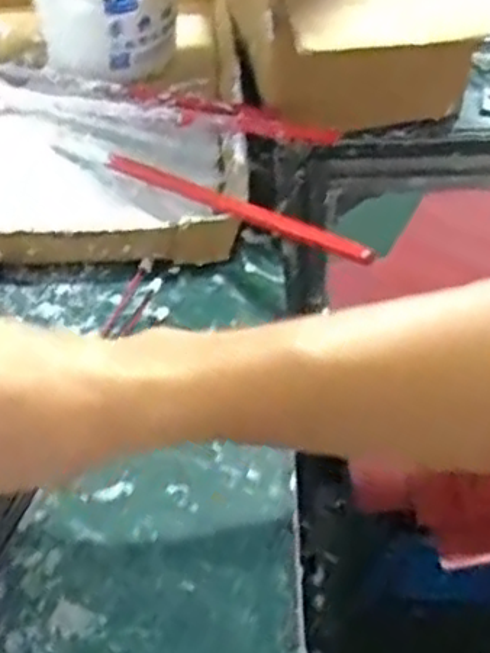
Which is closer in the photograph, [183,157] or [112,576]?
[112,576]

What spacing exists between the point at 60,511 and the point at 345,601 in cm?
77.1

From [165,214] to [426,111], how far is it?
192mm

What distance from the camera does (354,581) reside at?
1.129 m

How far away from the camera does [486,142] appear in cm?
60.6

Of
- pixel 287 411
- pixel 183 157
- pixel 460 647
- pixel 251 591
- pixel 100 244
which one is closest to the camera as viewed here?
pixel 287 411

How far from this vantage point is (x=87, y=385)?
13.26 inches

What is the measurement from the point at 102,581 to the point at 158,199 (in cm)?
23.7

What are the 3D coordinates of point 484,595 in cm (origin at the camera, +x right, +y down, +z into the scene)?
(27.7, 30.9, 107.9)

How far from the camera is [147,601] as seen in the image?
1.358 feet

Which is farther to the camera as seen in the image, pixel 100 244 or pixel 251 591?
pixel 100 244

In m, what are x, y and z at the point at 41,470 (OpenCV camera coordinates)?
(-0.081, 0.056, 0.351)

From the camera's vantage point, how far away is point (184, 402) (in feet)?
1.127

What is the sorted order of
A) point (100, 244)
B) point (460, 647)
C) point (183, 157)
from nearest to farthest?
point (100, 244) < point (183, 157) < point (460, 647)

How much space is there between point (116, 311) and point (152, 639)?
0.615ft

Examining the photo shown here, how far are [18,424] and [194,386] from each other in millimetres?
70

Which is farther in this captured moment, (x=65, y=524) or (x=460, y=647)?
(x=460, y=647)

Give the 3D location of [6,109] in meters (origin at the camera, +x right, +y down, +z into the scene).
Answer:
(-0.176, -0.159, 0.619)

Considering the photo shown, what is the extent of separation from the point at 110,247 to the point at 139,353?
18.3 centimetres

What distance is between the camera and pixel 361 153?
24.50 inches

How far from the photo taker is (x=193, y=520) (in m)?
0.438

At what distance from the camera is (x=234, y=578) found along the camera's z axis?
0.422 metres

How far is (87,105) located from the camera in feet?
1.976
